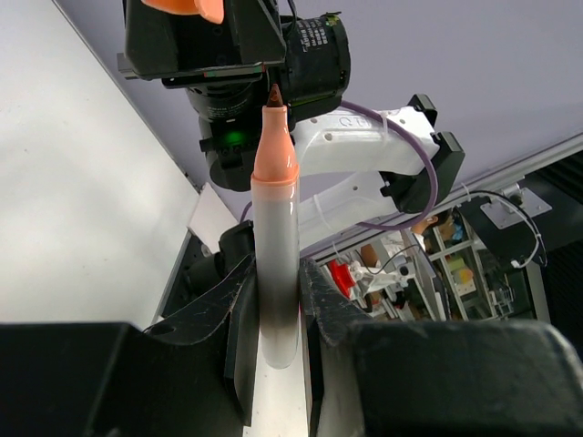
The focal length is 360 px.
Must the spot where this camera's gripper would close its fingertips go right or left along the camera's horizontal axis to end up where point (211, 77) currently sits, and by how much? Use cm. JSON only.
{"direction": "left", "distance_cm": 3.5}

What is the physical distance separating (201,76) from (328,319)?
144 millimetres

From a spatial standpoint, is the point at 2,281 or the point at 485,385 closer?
the point at 485,385

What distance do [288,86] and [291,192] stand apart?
0.562ft

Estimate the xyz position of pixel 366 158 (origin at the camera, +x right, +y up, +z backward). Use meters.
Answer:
(0.076, 0.067, -0.371)

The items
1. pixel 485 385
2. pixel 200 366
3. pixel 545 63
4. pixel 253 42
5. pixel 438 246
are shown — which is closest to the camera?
pixel 485 385

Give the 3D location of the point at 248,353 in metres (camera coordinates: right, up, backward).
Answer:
(-0.014, -0.039, -0.107)

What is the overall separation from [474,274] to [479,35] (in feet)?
14.212

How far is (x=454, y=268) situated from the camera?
4354 millimetres

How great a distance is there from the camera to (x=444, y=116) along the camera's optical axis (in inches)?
28.97

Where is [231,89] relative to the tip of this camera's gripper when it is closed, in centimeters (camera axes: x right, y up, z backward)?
(-3.6, 10.5, -8.7)

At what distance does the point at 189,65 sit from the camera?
0.160 metres

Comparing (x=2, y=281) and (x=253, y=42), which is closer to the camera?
(x=253, y=42)

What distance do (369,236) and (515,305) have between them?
5.192 m

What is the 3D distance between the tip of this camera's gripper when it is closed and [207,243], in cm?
55.0

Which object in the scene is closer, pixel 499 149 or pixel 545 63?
pixel 545 63

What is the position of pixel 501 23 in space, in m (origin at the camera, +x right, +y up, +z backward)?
(0.380, 0.367, -0.645)

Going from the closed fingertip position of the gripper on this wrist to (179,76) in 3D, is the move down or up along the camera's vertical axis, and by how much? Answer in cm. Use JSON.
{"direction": "up", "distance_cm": 8.5}

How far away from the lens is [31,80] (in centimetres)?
43.6

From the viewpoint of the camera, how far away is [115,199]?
48.9cm

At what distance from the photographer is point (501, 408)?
29mm

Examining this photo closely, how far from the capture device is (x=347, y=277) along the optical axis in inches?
63.17

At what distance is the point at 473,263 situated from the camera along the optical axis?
431.6 cm

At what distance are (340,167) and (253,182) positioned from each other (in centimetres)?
26.7

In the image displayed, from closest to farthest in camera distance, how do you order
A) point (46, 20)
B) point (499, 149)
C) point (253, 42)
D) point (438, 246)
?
point (253, 42)
point (46, 20)
point (499, 149)
point (438, 246)

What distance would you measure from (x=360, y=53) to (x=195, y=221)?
1.446 ft

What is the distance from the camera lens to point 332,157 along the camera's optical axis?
34.9 centimetres
